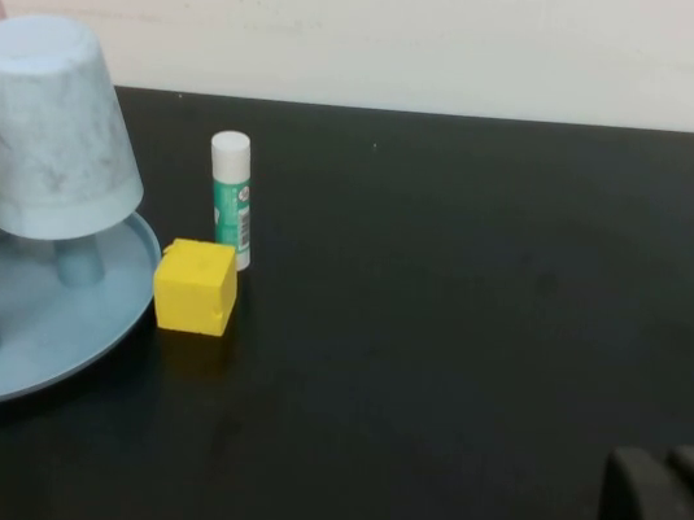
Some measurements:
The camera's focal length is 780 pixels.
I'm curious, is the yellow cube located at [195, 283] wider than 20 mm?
Yes.

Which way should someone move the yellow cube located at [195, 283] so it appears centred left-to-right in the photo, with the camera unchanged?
Right.

